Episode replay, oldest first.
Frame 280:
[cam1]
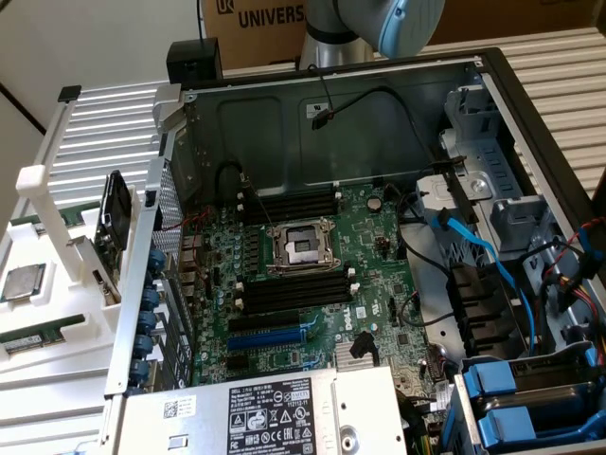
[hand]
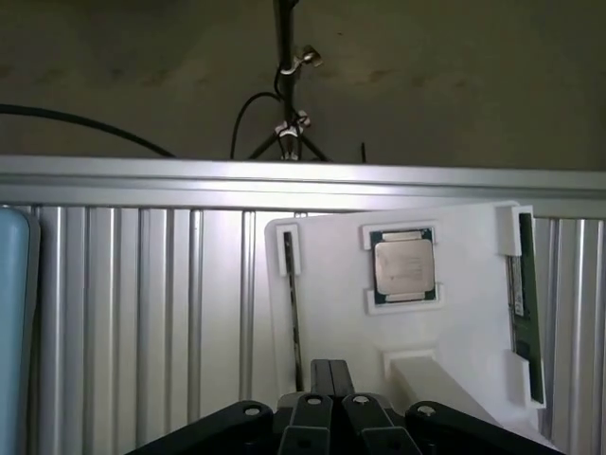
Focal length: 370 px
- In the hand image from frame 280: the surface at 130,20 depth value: 1143 mm
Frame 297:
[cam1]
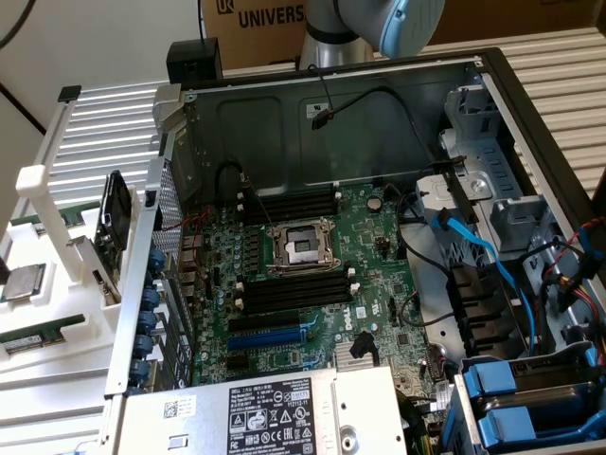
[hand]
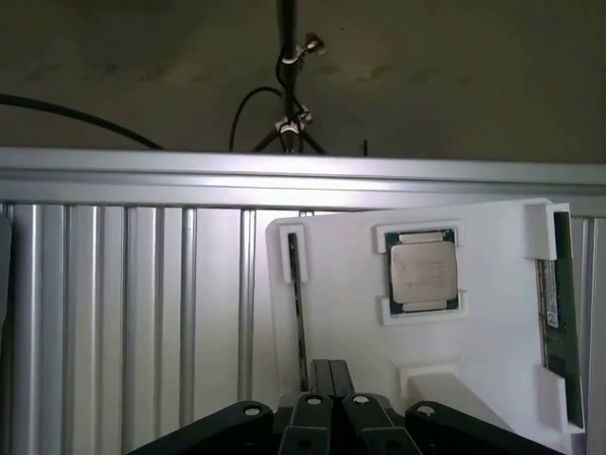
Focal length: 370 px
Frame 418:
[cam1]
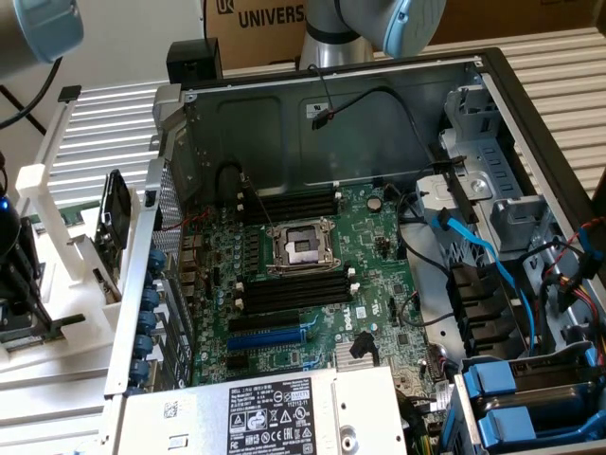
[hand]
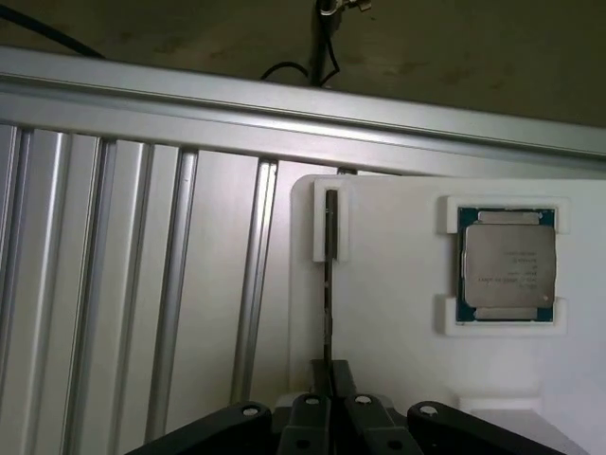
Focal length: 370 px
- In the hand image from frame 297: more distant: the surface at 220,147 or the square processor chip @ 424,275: the surface at 220,147
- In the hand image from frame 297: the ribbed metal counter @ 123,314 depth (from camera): 252 mm
